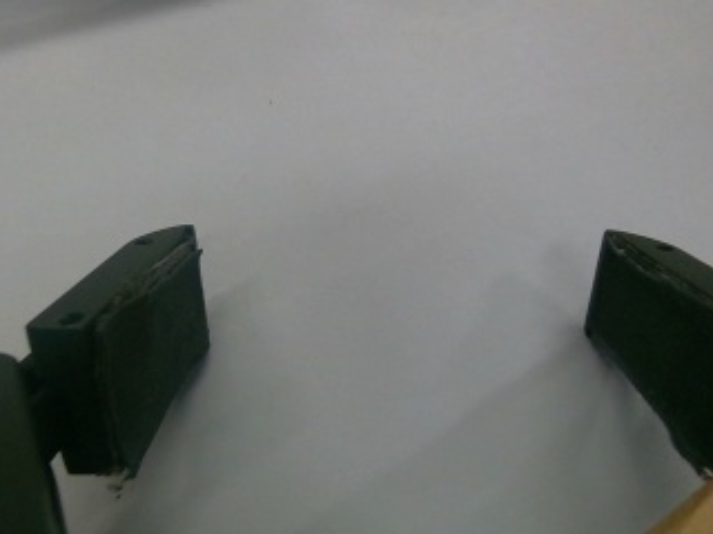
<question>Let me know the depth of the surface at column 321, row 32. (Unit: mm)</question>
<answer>Roughly 167 millimeters from the viewpoint.</answer>
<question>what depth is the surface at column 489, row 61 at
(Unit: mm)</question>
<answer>I'd estimate 159 millimeters.</answer>
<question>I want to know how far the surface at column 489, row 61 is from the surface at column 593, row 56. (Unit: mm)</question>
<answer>About 37 millimeters apart.</answer>
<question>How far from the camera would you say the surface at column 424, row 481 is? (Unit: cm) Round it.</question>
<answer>9 centimeters.</answer>
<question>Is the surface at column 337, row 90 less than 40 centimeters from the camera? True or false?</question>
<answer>True</answer>
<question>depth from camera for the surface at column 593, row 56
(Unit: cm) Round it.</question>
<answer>I'd say 16 centimeters.</answer>
